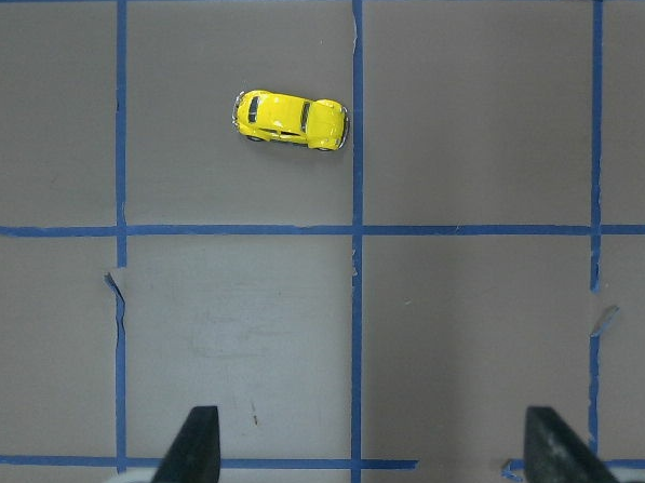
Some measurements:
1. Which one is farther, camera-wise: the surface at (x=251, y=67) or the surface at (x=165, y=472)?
The surface at (x=251, y=67)
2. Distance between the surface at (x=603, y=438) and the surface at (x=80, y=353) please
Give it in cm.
54.1 cm
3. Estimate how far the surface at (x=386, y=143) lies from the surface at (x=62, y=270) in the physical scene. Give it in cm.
35.5 cm
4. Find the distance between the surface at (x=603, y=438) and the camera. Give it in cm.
50.5 cm
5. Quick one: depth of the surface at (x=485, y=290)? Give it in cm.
50.5 cm
